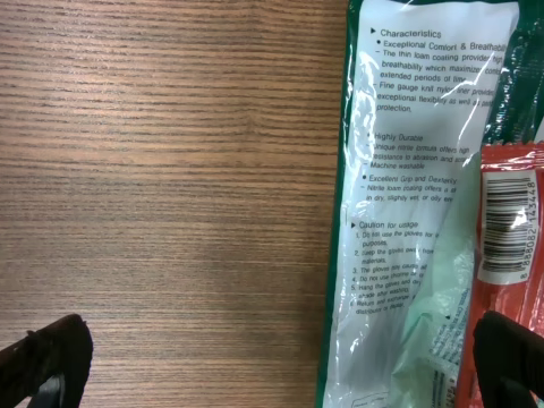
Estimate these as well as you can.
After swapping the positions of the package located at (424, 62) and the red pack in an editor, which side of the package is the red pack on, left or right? left
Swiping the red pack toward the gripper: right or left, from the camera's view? left
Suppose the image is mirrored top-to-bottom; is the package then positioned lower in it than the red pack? yes
